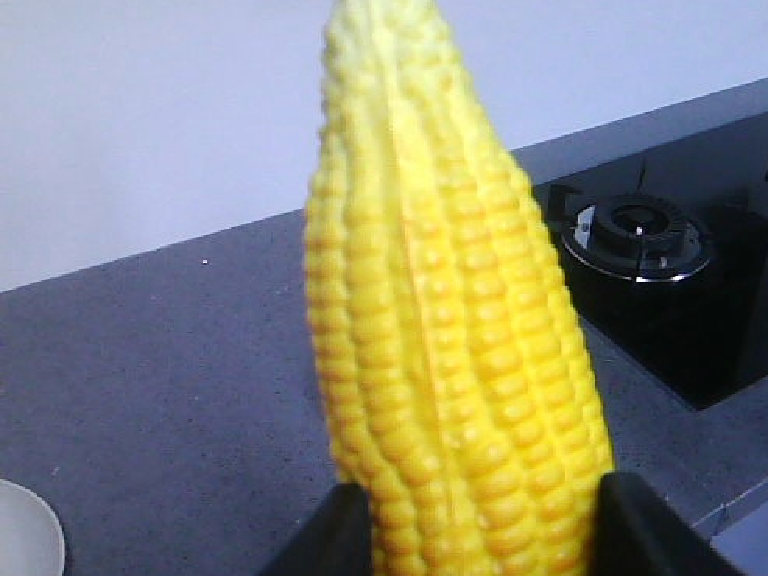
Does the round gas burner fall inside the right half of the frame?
Yes.

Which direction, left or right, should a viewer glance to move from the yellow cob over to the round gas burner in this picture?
Right.

